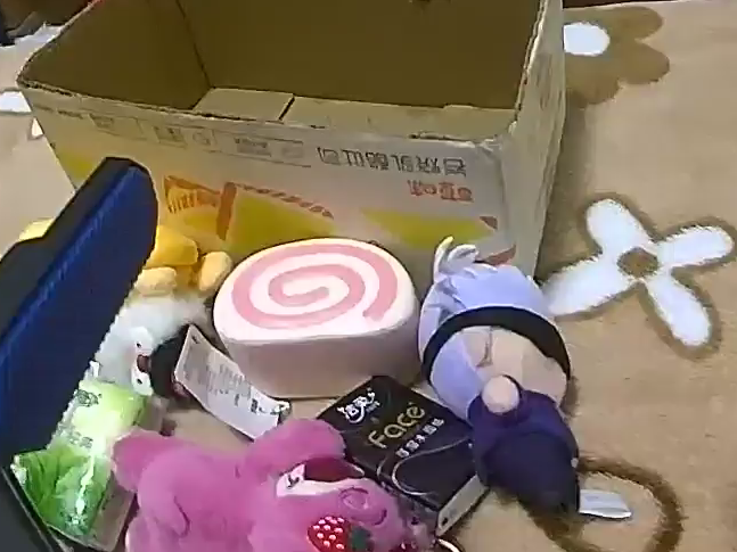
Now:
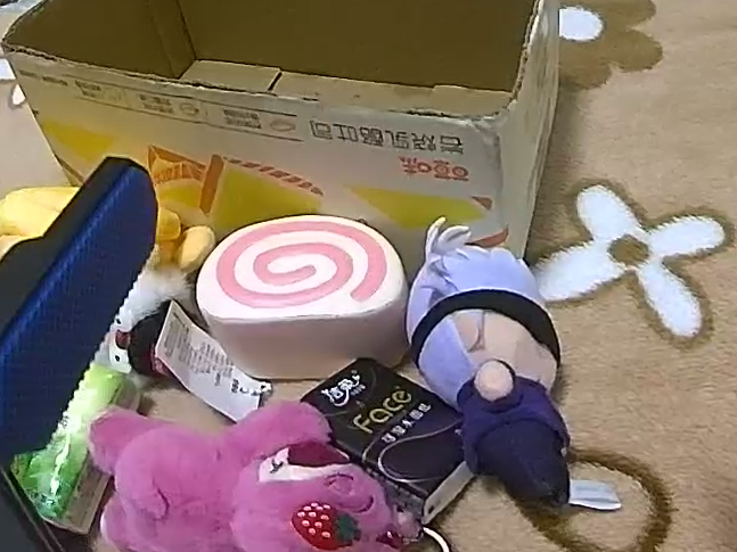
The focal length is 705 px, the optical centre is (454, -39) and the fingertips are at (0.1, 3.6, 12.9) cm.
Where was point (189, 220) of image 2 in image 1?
[206, 245]
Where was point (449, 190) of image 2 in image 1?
[455, 211]
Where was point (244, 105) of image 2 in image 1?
[254, 134]
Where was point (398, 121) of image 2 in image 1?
[402, 145]
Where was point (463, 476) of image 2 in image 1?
[475, 488]
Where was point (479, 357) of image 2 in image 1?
[487, 372]
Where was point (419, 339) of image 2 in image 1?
[430, 356]
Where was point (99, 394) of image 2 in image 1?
[122, 416]
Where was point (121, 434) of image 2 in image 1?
[143, 454]
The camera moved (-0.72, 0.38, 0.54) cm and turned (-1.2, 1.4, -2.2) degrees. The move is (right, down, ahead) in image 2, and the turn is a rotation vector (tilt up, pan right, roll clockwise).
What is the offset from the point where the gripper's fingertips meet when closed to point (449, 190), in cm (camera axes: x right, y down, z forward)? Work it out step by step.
Match in image 1: (455, 211)
Lens distortion: small
Without the rotation = (455, 211) rotated by (1.2, -1.4, 2.2) degrees = (429, 194)
Disparity in x = 429 - 449 = -20 px
Pixels from centre = 429 - 454 = -25 px
Depth = (focal length * move right - pixels from centre * move ahead) / disparity = (705 * (-0.72) - (-25) * 0.54) / (-20) = (-507.6 - (-13.5)) / (-20) = -494.1 / (-20) = 24.7 cm
Right of the camera ~ -0.2 cm
Down from the camera ~ 8.3 cm
Offset = (right, down, depth) - fingertips = (-0.2, 8.3, 24.7) - (0.1, 3.6, 12.9) = (-0.3, 4.7, 11.8) cm
Would the fingertips close on that exact spot? no
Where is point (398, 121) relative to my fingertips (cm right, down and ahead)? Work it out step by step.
Match in image 1: (402, 145)
Lens distortion: small
Without the rotation = (402, 145) rotated by (1.2, -1.4, 2.2) degrees = (378, 127)
Disparity in x = 378 - 398 = -20 px
Pixels from centre = 378 - 454 = -76 px
Depth = (focal length * move right - pixels from centre * move ahead) / disparity = (705 * (-0.72) - (-76) * 0.54) / (-20) = (-507.6 - (-41.04)) / (-20) = -466.56 / (-20) = 23.3 cm
Right of the camera = (x - centre x) * depth / focal length = (398 - 454) * 23.3 / 705 = -1.9 cm
Down from the camera = (y - centre y) * depth / focal length = (121 - (-39)) * 23.3 / 705 = 5.3 cm
Offset = (right, down, depth) - fingertips = (-1.9, 5.3, 23.3) - (0.1, 3.6, 12.9) = (-2.0, 1.7, 10.4) cm
Would the fingertips close on that exact spot? no
